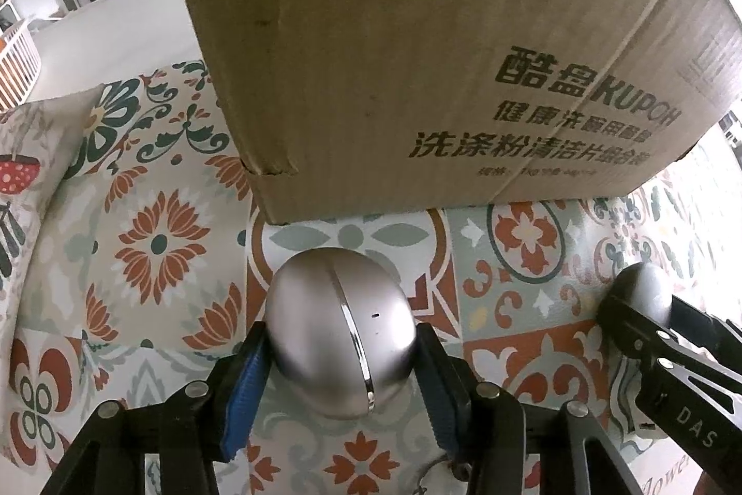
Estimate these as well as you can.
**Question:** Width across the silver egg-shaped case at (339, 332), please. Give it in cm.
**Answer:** 4.8 centimeters

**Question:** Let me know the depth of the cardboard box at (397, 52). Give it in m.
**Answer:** 0.057 meters

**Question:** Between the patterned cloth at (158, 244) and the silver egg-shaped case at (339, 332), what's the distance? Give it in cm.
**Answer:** 10.3 centimeters

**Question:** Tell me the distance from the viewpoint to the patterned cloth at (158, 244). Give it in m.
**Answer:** 0.136 meters

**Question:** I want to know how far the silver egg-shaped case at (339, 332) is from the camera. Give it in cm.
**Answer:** 9.0 centimeters

